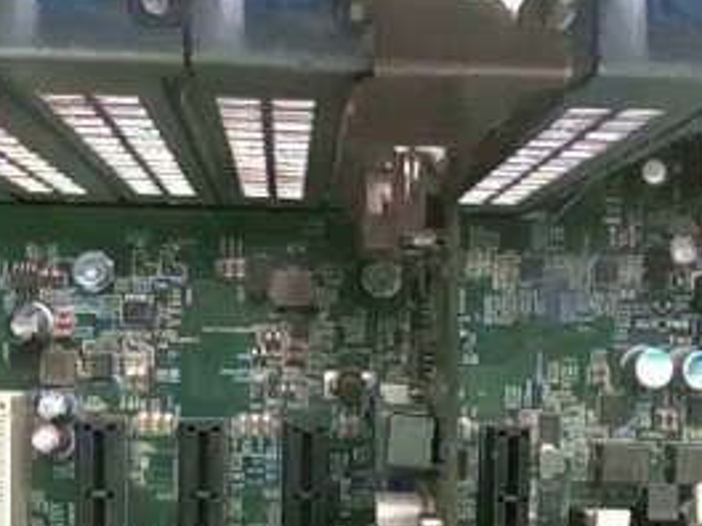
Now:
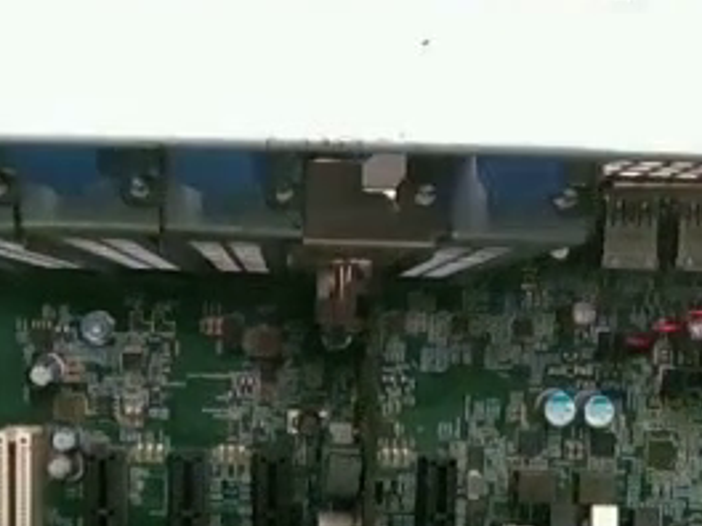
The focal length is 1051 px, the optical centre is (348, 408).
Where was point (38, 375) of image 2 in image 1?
[20, 328]
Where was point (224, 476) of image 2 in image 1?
[247, 452]
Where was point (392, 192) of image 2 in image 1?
[513, 6]
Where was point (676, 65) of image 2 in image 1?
out of view
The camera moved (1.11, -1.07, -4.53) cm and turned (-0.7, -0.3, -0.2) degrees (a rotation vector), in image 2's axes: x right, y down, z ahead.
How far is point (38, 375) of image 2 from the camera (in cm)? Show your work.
In image 1: (20, 328)
Lens distortion: small
Without the rotation = (20, 328) rotated by (0.7, 0.3, 0.2) degrees = (26, 314)
Disparity in y = 314 − 375 = -61 px
Pixels from centre = 314 − 408 = -94 px
Depth = (focal length × move down − pixels from centre × move ahead) ÷ disparity = (1051 × (-1.07) − (-94) × (-4.53)) ÷ (-61) = (-1124.57 − 425.82) ÷ (-61) = -1550.39 ÷ (-61) = 25.4 cm
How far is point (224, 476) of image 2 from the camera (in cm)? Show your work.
In image 1: (247, 452)
Lens distortion: small
Without the rotation = (247, 452) rotated by (0.7, 0.3, 0.2) degrees = (252, 439)
Disparity in y = 439 − 476 = -37 px
Pixels from centre = 439 − 408 = 31 px
Depth = (focal length × move down − pixels from centre × move ahead) ÷ disparity = (1051 × (-1.07) − 31 × (-4.53)) ÷ (-37) = (-1124.57 − (-140.43)) ÷ (-37) = -984.14 ÷ (-37) = 26.6 cm
